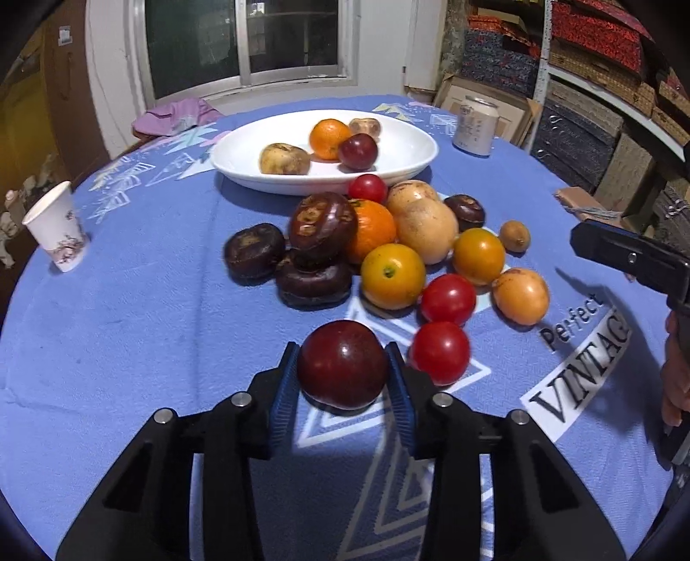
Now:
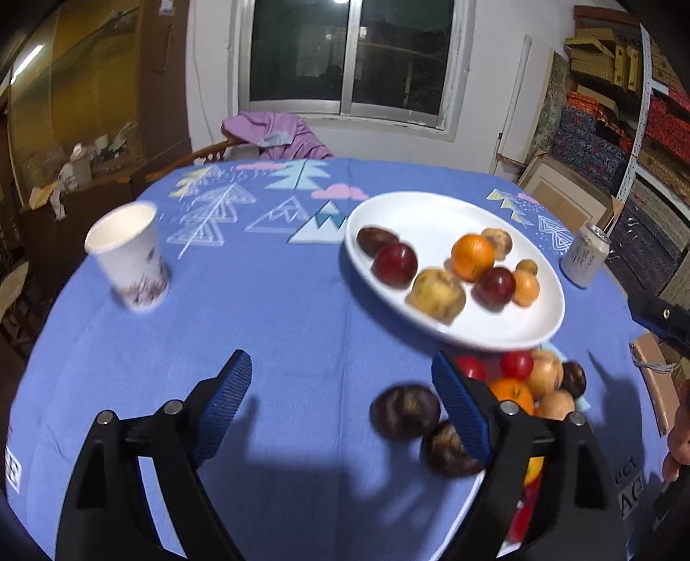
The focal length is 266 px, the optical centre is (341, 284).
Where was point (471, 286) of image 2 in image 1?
[337, 163]
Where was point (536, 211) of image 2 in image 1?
[428, 112]
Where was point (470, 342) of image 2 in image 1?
[308, 180]
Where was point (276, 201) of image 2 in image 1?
[171, 159]
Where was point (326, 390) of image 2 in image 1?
[193, 258]
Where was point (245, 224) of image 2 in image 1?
[146, 182]
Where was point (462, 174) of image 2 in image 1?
[349, 99]
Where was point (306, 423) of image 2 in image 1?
[176, 286]
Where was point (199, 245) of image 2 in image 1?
[111, 210]
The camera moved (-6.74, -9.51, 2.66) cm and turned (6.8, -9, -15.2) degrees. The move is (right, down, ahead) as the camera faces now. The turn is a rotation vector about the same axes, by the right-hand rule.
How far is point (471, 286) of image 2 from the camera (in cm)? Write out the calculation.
In image 1: (337, 163)
Lens distortion: too large to triangulate
Depth by eye ≈ 25.1 cm
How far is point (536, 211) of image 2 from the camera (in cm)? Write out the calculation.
In image 1: (428, 112)
Lens distortion: too large to triangulate
Depth by eye ≈ 44.9 cm
